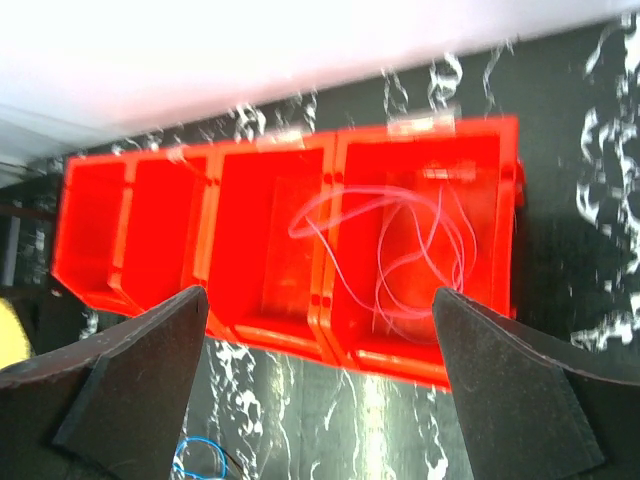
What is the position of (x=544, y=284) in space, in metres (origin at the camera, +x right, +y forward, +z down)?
(0.159, 0.281, 0.029)

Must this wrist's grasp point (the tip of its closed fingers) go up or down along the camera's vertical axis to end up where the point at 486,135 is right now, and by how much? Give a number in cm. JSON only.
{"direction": "up", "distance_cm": 8.6}

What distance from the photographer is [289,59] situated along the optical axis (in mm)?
344

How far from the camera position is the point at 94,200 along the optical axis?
0.48 meters

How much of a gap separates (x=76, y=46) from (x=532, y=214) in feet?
1.30

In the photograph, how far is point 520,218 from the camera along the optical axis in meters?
0.29

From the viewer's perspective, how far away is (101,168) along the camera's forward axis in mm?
445

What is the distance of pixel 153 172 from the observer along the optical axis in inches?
16.22

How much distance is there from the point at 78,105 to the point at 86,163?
2.61 inches

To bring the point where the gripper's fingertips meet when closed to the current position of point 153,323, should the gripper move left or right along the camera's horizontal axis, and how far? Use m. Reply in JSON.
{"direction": "left", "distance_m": 0.044}

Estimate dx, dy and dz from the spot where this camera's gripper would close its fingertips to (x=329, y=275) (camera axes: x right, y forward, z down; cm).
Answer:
(0.6, 12.7, 0.3)

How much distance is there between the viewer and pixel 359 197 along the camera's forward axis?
301 millimetres

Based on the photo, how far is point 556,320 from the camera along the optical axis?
0.28 metres

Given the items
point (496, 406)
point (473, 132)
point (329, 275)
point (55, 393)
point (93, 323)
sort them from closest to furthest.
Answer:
point (55, 393), point (496, 406), point (473, 132), point (329, 275), point (93, 323)

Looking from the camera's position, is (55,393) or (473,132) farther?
(473,132)

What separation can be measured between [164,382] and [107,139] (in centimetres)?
54.9

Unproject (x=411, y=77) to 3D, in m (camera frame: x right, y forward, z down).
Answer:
(0.078, 0.348, -0.149)

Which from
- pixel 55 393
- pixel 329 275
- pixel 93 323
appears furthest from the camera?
pixel 93 323

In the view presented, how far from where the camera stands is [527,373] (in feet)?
0.27

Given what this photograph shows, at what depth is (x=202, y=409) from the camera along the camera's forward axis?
1.393 ft

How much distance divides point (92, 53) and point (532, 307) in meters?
0.42

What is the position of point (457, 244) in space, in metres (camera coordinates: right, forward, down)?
(0.106, 0.310, 0.000)

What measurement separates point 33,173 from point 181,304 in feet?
2.41

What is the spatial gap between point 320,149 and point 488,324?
0.730 feet

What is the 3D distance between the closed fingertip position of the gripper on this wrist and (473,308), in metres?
0.06

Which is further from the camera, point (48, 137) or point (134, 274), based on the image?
point (48, 137)

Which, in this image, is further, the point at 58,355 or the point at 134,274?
the point at 134,274
